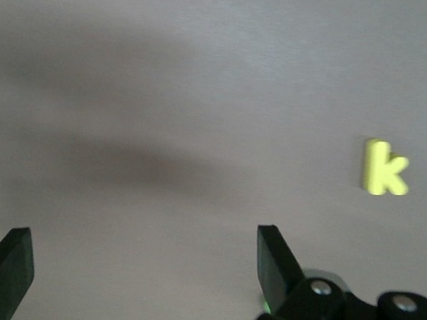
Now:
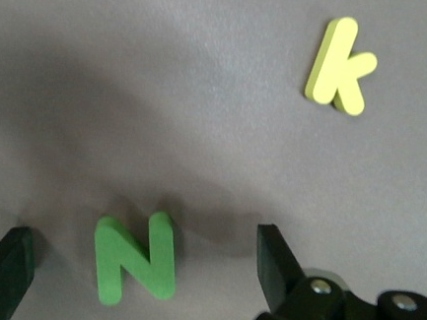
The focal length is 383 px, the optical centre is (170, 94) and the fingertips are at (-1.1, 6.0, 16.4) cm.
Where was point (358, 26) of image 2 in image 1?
[391, 146]
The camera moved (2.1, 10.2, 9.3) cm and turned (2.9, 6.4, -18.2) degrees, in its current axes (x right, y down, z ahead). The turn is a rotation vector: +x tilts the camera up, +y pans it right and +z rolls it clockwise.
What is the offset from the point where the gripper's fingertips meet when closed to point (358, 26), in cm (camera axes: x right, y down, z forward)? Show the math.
Same point in image 1: (391, 146)
Lens distortion: small
Without the rotation = (391, 146) rotated by (-2.9, -6.4, 18.2) degrees = (312, 220)
Parallax in y = 220 - 26 = 194 px
Pixels from centre = 220 - 94 = 126 px
Depth = (focal length * move down - pixels from centre * move ahead) / parallax = (383 * 10.2 - 126 * 9.3) / 194 = (3906.6 - 1171.8) / 194 = 2734.8 / 194 = 14.1 cm
Right of the camera = (x - centre x) * depth / focal length = (358 - 170) * 14.1 / 383 = 6.9 cm
Down from the camera = (y - centre y) * depth / focal length = (26 - 94) * 14.1 / 383 = -2.5 cm
Offset = (right, down, depth) - fingertips = (6.9, -2.5, 14.1) - (-1.1, 6.0, 16.4) = (8.0, -8.5, -2.3) cm
Between the fingers? no
